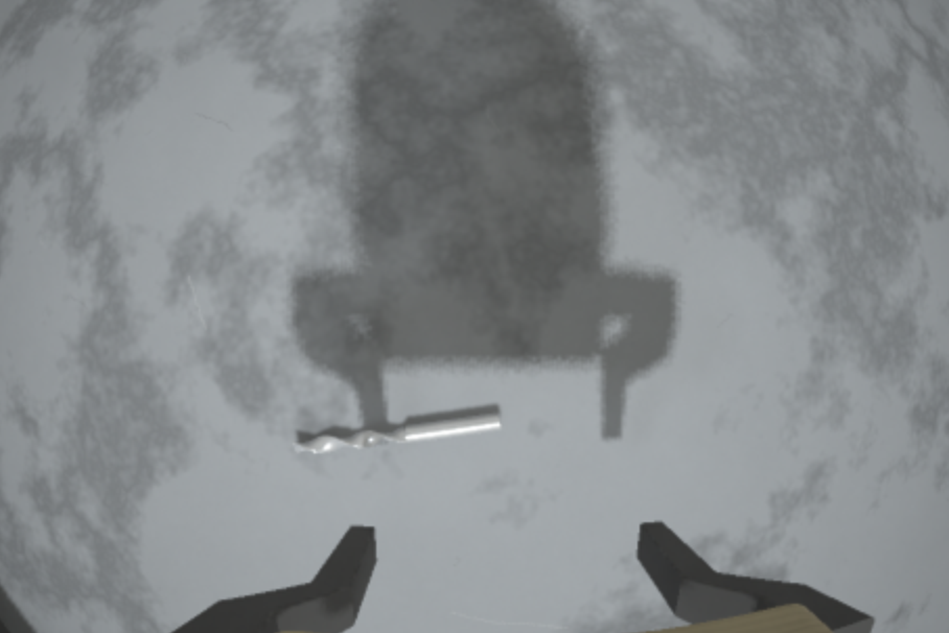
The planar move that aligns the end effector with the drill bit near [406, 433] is 2.6 centimetres left and 1.9 centimetres up.
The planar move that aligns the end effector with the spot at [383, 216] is 3.3 centimetres left and 8.0 centimetres up.
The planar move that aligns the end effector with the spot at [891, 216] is 15.3 centimetres right and 9.0 centimetres up.
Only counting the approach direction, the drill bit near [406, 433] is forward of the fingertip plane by 3.0 centimetres.
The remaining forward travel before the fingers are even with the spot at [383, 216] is 3.8 centimetres.
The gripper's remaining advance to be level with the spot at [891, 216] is 4.2 centimetres.
